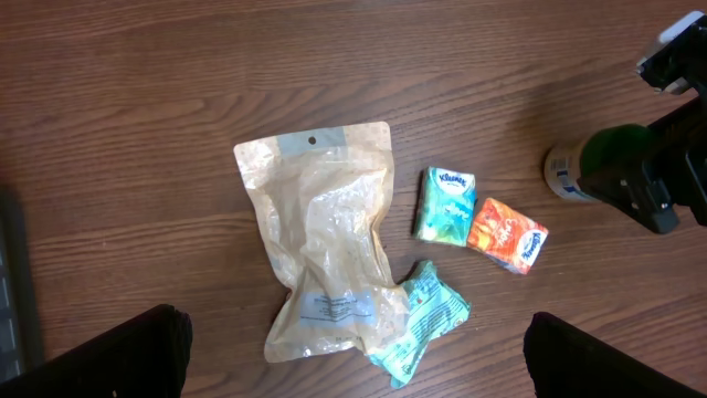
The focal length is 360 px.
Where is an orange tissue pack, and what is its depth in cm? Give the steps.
Position in the image: (508, 234)
Edge pixels: (474, 219), (537, 253)
Size in pixels = √((537 - 474)² + (253 - 219)²) = 72 px
Physical size ≈ 7.3 cm
Depth = focal length × physical size / size in pixels = 360 × 7.3 / 72 = 36.5 cm
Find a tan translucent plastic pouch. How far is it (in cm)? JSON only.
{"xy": [326, 238], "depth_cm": 33.2}
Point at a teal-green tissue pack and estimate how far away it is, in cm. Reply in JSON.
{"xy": [445, 205], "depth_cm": 36.0}
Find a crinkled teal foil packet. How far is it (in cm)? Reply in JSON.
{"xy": [425, 321], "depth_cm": 35.4}
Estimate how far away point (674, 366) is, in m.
0.40
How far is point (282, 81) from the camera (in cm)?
38.1
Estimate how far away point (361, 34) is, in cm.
38.9
